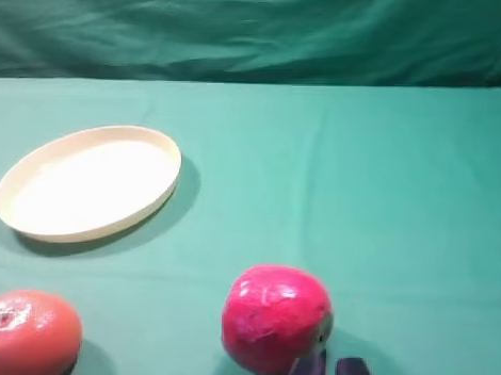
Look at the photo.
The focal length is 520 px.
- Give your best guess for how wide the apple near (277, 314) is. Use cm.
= 8.0
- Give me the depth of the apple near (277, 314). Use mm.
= 344
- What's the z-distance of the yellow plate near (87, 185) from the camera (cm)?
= 57.3
